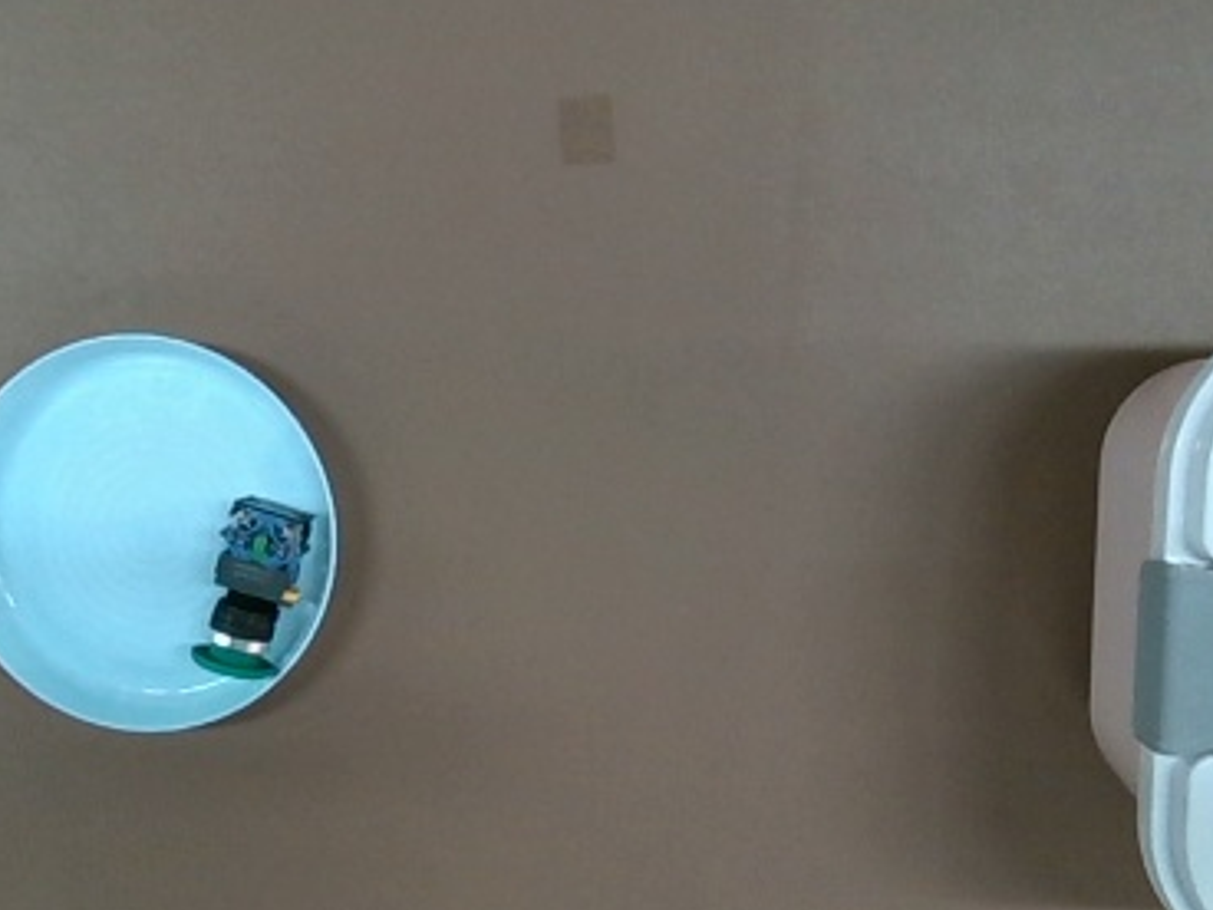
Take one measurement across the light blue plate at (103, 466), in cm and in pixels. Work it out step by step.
Actual span ≈ 18.3 cm
Edge pixels: (141, 337), (141, 730)
Apparent span = 730 - 337 = 393 px
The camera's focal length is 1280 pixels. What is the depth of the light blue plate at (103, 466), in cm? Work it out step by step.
Distance = focal length · actual span / apparent span = 1280 · 18.3 / 393 = 59.6 cm
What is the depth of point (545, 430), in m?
0.583
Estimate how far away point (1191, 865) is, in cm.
43.2
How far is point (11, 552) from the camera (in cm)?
60.6
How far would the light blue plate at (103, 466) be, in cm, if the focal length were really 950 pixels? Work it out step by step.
Distance = focal length · actual span / apparent span = 950 · 18.3 / 393 = 44.2 cm
